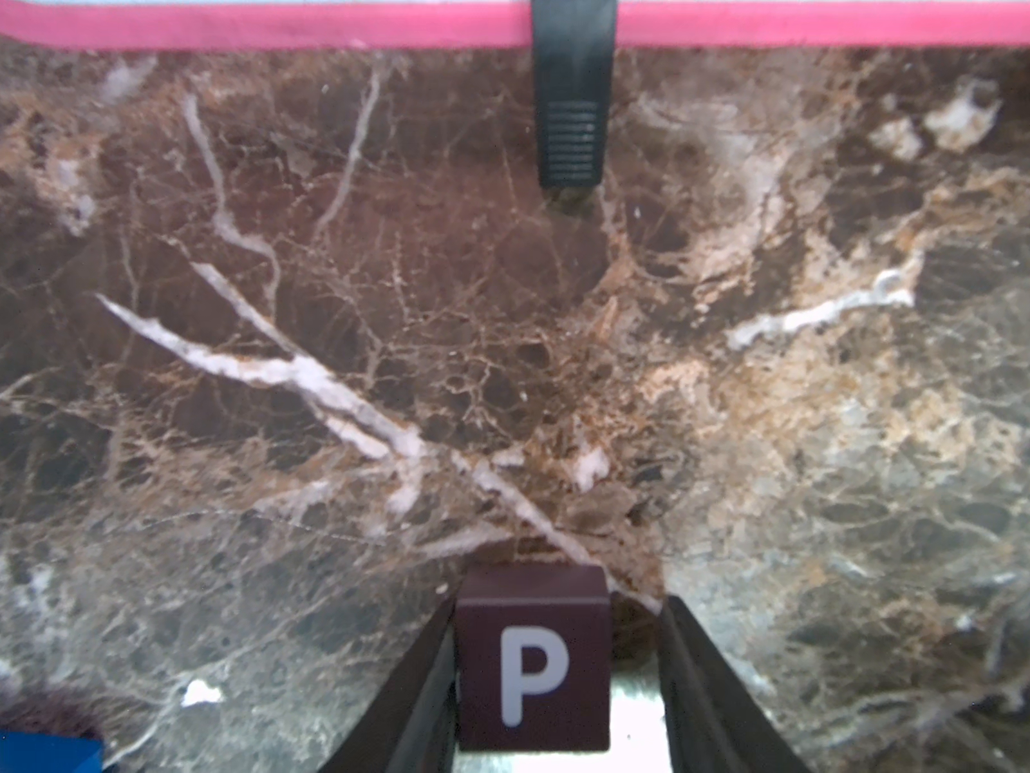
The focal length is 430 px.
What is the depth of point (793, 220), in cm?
9.7
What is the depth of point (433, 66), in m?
0.096
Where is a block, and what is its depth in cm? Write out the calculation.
Pixel: (533, 634)
Opposite edges: (457, 657), (609, 657)
Span in the image = 609 - 457 = 152 px
Physical span: about 2.9 cm
Distance = focal length * physical span / span in the image = 430 * 2.9 / 152 = 8.2 cm
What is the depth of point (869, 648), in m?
0.098
